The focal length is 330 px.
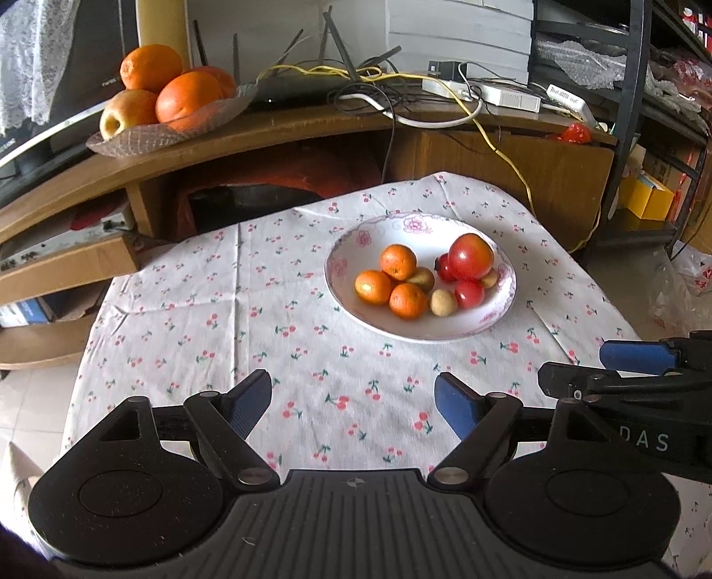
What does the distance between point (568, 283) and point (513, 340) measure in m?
0.123

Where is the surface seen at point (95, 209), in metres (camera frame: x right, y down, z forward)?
(-0.385, -0.135, 0.371)

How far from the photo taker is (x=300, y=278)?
351 millimetres

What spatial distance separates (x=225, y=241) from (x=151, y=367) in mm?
196

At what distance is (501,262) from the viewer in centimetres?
31.2

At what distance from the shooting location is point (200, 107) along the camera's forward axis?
0.296m

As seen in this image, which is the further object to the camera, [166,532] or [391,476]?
[391,476]

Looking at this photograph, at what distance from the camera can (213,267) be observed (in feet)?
1.213

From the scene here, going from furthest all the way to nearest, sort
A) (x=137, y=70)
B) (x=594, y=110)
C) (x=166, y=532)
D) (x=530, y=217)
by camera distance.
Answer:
(x=594, y=110) → (x=530, y=217) → (x=137, y=70) → (x=166, y=532)

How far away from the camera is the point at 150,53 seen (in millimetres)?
272

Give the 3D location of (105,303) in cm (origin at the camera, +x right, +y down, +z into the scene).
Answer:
(-31.2, 0.3, 33.1)

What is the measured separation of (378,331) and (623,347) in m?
0.176

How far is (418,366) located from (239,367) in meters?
0.152

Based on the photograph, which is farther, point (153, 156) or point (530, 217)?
point (530, 217)

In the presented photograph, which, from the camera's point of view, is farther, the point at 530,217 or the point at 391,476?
the point at 530,217

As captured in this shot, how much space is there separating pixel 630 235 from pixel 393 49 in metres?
0.798

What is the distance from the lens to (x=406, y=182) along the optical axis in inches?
17.20

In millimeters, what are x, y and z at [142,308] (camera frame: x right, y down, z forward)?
(-240, 9, 322)

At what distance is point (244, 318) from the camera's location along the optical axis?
12.23 inches

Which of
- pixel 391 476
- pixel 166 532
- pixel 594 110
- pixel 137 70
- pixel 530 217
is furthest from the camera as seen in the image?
pixel 594 110

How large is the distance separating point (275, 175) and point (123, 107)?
0.786 feet

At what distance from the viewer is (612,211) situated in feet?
2.256

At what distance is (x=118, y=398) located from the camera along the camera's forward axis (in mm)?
239
